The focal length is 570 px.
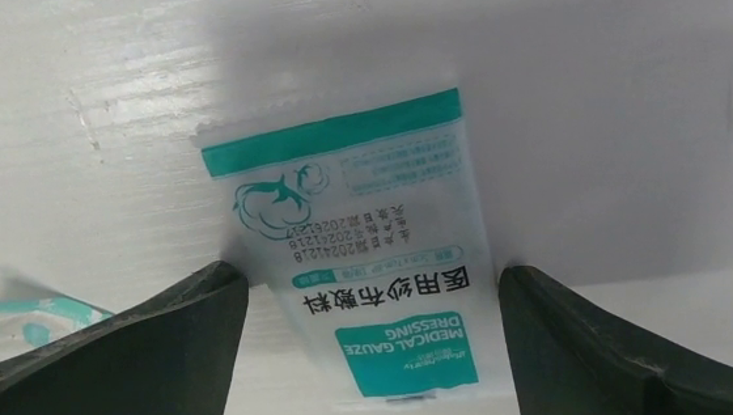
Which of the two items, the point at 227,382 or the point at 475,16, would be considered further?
the point at 227,382

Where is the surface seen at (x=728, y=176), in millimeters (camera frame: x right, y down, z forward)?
(86, -7, 130)

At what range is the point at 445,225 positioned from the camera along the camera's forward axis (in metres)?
0.14

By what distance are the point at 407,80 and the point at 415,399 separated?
4.23 inches

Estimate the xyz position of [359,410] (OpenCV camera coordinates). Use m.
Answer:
(-0.002, 0.066, 0.184)

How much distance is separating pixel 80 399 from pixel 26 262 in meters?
0.10

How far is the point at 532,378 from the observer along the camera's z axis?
0.382ft

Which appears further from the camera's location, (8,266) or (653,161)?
(8,266)

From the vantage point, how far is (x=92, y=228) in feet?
0.47

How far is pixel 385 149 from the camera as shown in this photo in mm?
129

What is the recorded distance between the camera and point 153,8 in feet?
0.37

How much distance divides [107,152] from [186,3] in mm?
42

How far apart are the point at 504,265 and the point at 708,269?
0.06 m

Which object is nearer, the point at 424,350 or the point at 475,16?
the point at 475,16

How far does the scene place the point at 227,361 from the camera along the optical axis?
0.13m

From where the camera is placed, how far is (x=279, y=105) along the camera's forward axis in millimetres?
123

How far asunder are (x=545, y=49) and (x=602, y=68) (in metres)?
0.01

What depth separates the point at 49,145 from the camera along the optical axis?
0.428ft

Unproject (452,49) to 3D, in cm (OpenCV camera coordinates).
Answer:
(1.8, -3.2, 11.5)

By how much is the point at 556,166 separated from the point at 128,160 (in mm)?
100

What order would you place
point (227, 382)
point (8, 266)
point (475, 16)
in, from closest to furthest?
point (475, 16) < point (227, 382) < point (8, 266)

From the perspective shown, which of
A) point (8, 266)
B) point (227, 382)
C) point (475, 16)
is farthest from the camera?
point (8, 266)

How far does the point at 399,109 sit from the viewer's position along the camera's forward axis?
0.12m
